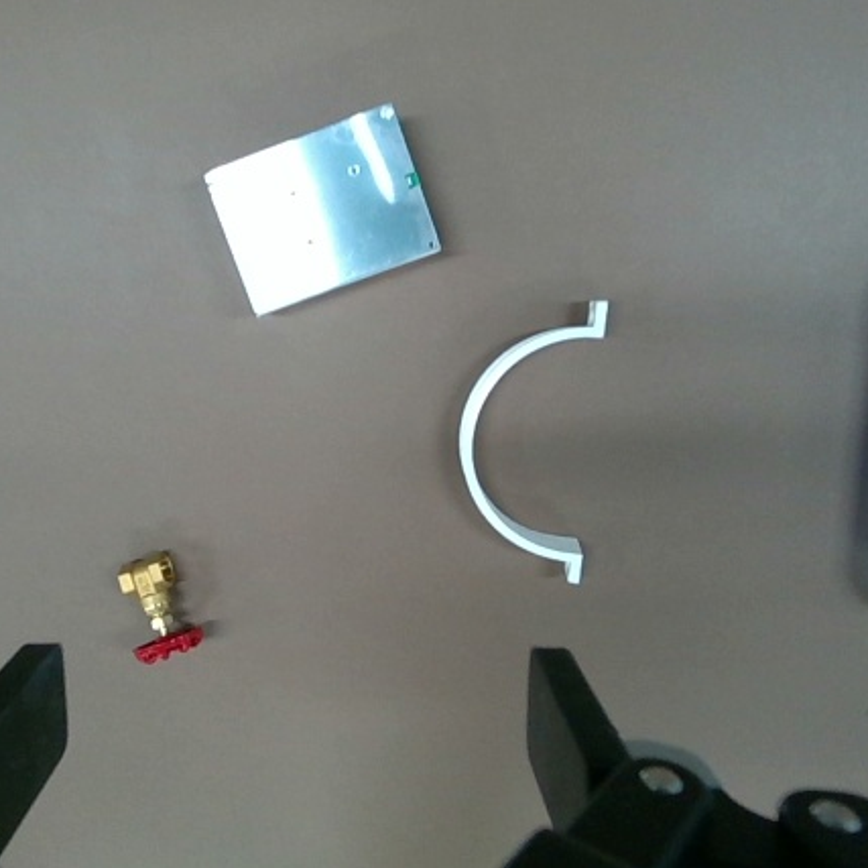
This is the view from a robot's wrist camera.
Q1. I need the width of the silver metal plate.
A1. 129 millimeters

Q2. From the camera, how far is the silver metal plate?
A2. 510 millimeters

